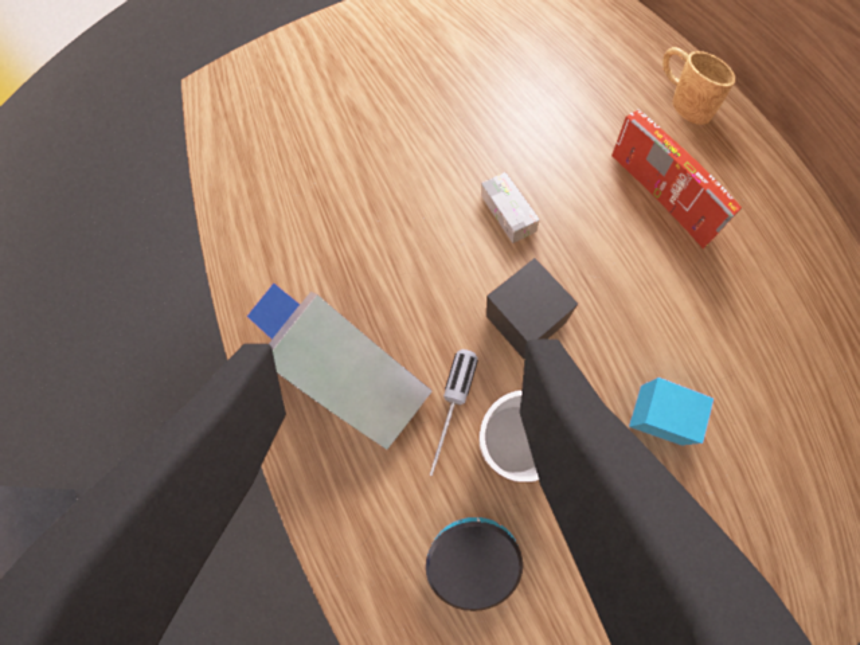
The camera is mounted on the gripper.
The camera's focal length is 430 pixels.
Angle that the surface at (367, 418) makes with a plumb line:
48 degrees
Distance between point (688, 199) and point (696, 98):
18.1 cm
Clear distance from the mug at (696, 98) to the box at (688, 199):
12.7 cm
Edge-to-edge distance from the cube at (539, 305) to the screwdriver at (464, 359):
3.4 cm
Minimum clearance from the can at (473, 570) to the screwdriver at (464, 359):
4.8 cm
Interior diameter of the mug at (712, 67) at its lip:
6.4 cm
